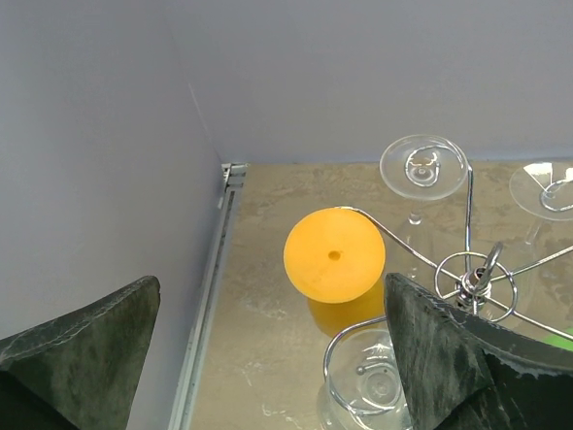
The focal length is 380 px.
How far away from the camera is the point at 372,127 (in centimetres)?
72.1

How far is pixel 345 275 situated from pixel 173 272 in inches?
16.12

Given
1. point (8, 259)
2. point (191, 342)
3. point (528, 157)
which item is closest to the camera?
point (8, 259)

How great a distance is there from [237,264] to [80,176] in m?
0.336

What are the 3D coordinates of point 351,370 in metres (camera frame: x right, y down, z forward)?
(0.041, 0.098, 0.236)

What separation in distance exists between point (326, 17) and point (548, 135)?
1.543ft

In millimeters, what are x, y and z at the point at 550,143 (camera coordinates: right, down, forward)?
(502, -137, 706)

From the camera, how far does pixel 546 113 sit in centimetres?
65.8

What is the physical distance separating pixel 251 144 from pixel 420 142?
1.660ft

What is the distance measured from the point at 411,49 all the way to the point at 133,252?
1.687 feet

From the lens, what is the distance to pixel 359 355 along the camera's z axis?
239mm

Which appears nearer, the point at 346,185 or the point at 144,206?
the point at 144,206

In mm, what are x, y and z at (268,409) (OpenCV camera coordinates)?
(-26, 278, 536)

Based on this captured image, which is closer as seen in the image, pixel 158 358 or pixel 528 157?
pixel 158 358

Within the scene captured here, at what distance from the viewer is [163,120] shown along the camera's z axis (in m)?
0.586

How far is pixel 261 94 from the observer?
27.00 inches

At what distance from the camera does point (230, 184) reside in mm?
818

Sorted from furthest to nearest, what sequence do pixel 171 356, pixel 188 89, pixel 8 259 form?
1. pixel 188 89
2. pixel 171 356
3. pixel 8 259

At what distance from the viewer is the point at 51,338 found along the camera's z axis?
0.279 feet

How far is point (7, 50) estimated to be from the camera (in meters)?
0.317

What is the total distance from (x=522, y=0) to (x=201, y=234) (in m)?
0.631

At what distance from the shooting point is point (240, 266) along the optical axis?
2.228 ft

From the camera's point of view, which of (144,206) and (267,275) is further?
(267,275)
